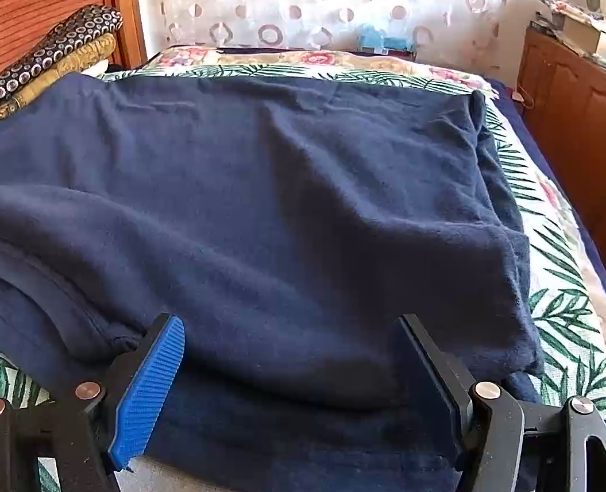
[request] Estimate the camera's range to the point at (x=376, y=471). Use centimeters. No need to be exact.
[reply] 12 centimeters
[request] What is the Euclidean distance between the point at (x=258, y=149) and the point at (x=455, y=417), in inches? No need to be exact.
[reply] 9 inches
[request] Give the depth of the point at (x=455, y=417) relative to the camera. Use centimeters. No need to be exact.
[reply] 7 centimeters
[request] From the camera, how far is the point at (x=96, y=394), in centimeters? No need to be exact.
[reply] 7 centimeters
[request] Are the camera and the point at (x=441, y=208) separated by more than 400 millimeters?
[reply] no
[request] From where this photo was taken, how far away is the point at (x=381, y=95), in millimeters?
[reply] 345 millimeters
